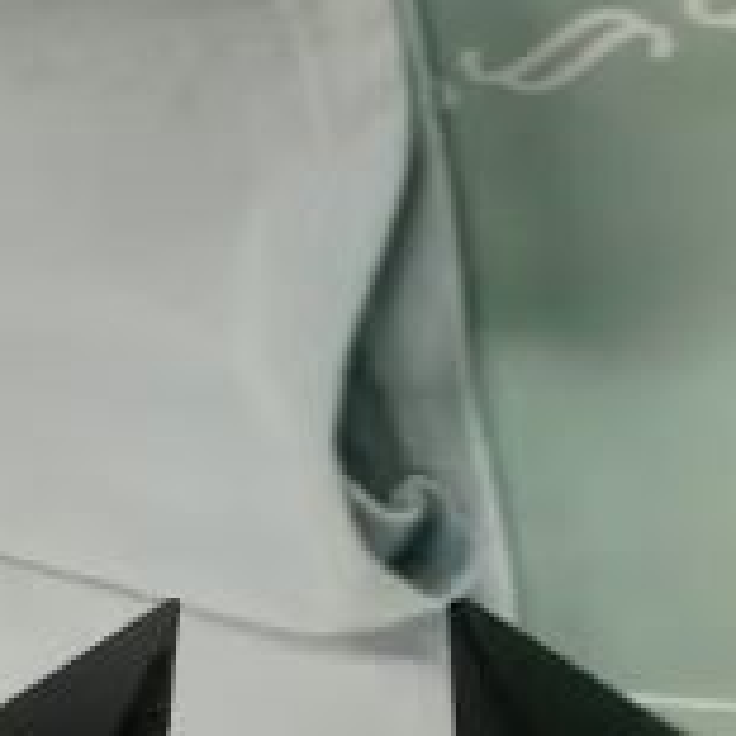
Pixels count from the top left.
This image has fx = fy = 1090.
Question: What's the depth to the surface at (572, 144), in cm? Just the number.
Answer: 18.6

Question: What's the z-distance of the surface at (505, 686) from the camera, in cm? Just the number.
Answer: 15.8

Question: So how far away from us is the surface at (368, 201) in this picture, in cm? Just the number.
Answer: 20.5

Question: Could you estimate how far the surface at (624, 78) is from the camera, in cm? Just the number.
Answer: 17.8

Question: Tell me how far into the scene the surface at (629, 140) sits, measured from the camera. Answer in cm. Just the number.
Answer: 18.1

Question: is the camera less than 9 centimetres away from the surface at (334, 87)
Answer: no

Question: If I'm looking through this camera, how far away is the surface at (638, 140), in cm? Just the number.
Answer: 18.1

